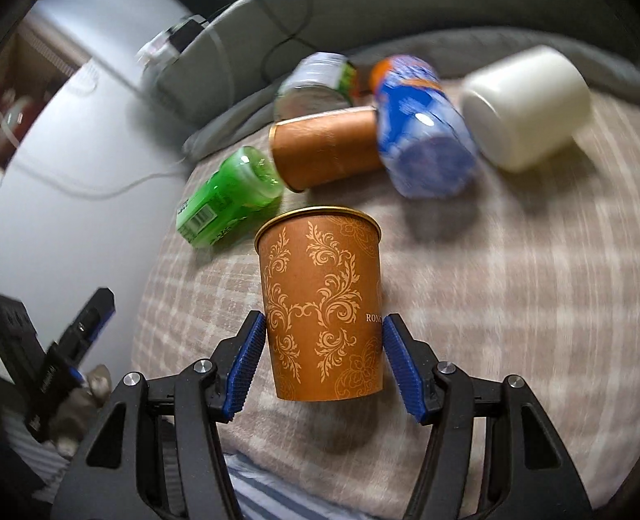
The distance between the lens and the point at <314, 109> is 19.4 centimeters.
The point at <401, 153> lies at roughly 12.7 centimeters from the camera.
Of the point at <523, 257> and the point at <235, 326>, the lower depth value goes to the point at <523, 257>.
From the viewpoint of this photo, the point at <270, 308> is 11.5 centimeters away.
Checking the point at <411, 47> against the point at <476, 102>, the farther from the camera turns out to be the point at <411, 47>.
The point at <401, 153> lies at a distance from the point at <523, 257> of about 10.1 centimeters.
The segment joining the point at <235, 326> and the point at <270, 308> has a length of 13.1 centimeters.
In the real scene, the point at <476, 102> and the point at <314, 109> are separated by 13.5 centimeters, point to point.
